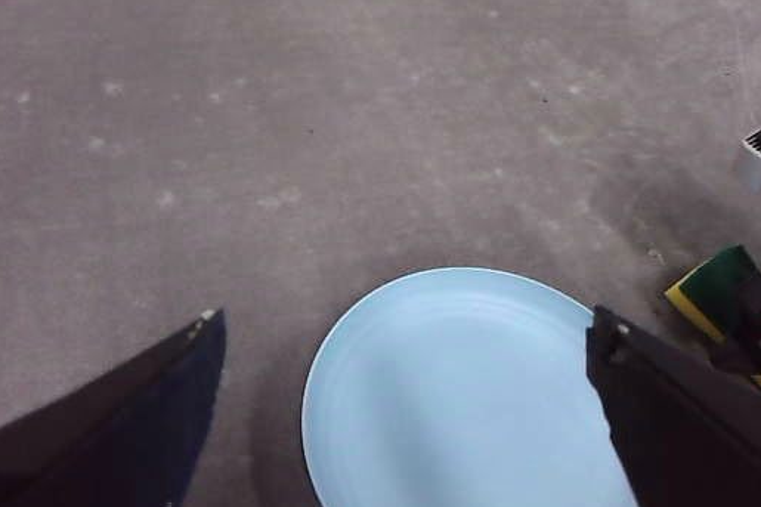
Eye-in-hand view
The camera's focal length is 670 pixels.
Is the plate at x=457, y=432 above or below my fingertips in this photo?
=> below
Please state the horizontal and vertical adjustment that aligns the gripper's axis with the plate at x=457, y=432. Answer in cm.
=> right 2.8 centimeters and down 18.1 centimeters
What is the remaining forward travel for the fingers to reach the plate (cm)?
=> roughly 18.8 centimeters
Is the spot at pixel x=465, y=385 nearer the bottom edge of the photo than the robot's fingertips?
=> yes
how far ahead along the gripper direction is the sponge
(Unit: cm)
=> roughly 27.6 centimeters
